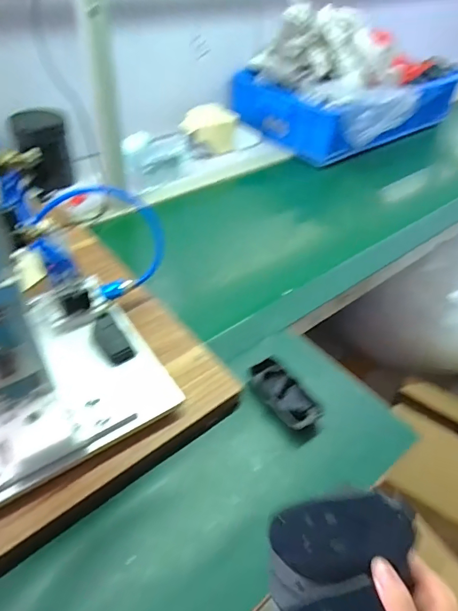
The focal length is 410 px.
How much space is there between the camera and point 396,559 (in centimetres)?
32.5

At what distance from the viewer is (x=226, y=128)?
109.5 centimetres

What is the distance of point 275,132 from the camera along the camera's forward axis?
3.869ft

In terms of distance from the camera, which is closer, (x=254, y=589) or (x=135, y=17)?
(x=254, y=589)

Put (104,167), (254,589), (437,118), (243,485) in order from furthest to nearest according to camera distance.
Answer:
(437,118) > (104,167) > (243,485) > (254,589)

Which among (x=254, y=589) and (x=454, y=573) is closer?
(x=254, y=589)

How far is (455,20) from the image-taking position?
191.6 cm

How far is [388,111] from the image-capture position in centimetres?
99.6

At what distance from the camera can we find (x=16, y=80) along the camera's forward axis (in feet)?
3.33

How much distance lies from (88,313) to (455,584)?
2.546 feet

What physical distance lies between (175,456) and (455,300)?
892mm

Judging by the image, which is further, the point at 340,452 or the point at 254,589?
the point at 340,452

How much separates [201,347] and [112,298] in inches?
5.83

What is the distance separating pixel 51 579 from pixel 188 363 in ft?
0.91

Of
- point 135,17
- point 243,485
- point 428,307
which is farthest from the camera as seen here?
point 428,307

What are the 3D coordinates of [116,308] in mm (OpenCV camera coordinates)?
(-158, 5, 580)

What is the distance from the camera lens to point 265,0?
1.14m

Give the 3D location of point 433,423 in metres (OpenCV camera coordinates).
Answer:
(0.527, 0.304, 1.069)

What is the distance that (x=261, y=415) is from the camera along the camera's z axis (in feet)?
1.79

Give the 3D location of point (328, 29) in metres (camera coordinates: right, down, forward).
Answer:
(0.250, -0.698, 1.045)

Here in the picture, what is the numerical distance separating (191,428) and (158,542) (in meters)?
0.14

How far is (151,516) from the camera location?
0.46 m

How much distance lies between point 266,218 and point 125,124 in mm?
479
